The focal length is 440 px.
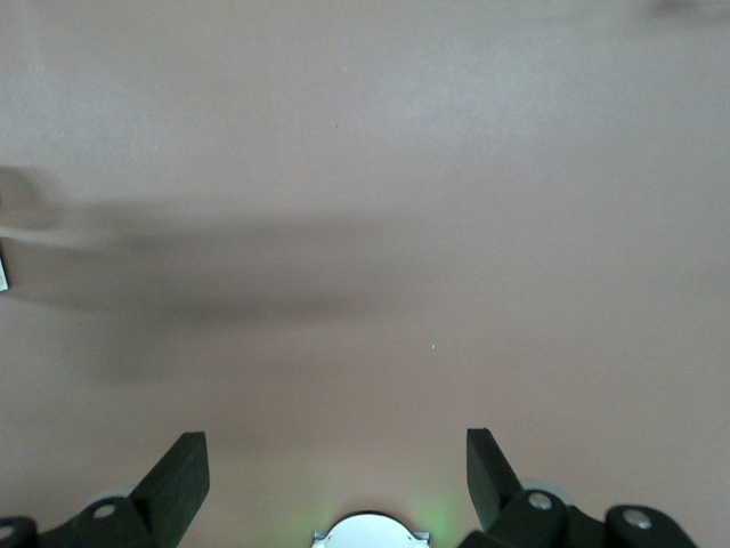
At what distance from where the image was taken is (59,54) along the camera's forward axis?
0.524 meters

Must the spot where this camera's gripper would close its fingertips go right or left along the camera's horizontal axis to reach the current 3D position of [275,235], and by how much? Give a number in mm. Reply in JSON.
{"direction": "left", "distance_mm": 109}

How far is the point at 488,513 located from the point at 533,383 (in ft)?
1.753

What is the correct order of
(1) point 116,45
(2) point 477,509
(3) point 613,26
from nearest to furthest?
(2) point 477,509 → (3) point 613,26 → (1) point 116,45

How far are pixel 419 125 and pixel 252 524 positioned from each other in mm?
662

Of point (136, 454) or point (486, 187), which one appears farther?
point (136, 454)

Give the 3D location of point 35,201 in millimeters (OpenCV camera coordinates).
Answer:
(-438, -98, 577)

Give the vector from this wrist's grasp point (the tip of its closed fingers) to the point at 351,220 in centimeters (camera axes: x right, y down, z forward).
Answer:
(-1.0, -13.0, 40.0)

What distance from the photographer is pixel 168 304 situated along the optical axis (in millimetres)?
609

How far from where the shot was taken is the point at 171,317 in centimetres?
61.4

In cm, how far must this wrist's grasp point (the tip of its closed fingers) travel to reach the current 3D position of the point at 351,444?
52.9

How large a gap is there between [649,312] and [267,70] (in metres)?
0.571

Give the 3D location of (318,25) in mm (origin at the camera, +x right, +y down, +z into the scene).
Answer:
(-56, -286, 502)

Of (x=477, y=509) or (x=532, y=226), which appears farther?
(x=532, y=226)

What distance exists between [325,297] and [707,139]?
1.638ft

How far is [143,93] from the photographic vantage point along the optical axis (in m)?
0.532

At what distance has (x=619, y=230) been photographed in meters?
0.548

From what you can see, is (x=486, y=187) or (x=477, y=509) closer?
(x=477, y=509)

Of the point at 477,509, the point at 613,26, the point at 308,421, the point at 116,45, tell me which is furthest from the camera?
the point at 308,421

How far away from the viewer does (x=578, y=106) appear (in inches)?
20.10

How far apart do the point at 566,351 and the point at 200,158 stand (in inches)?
21.36

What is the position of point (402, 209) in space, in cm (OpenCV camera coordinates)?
(4.3, -8.3, 55.6)

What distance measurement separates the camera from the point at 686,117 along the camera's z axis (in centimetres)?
50.7

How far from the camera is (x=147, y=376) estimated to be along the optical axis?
64.2 centimetres

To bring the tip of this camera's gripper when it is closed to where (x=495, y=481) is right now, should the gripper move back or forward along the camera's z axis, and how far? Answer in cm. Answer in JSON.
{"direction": "back", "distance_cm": 4.8}

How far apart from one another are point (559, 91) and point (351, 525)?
0.666 metres

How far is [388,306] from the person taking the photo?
59.3cm
